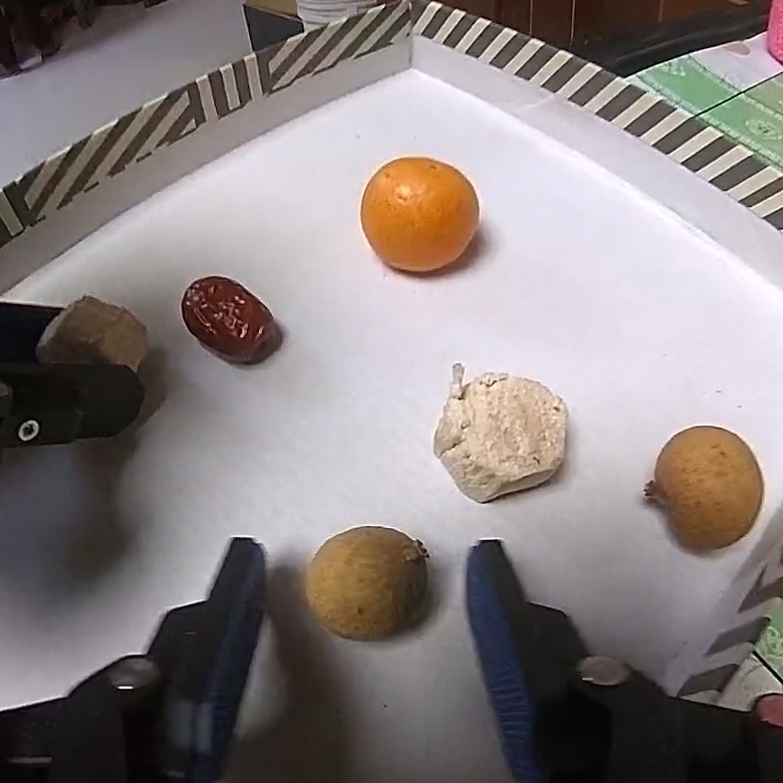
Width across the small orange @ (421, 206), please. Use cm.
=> Around 3.3 cm across.
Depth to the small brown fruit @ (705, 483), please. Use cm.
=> Around 11.7 cm.
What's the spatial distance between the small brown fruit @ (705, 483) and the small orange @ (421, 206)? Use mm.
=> Around 102 mm, point to point.
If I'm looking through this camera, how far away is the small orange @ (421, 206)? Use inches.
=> Close to 6.4 in.
